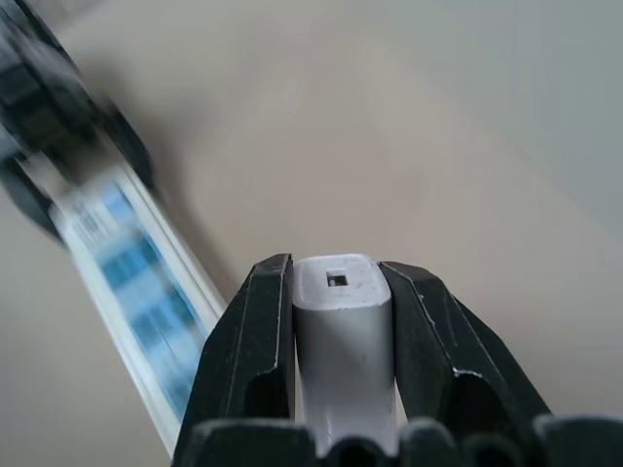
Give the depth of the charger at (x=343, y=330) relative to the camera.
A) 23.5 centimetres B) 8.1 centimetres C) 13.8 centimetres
B)
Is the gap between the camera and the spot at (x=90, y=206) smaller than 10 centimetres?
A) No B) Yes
A)
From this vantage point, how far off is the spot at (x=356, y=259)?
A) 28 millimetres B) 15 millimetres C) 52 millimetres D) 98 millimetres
D)
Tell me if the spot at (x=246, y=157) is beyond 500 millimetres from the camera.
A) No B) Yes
A)
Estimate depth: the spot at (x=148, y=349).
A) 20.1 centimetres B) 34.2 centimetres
A)
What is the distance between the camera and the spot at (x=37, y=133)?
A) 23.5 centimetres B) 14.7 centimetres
A)
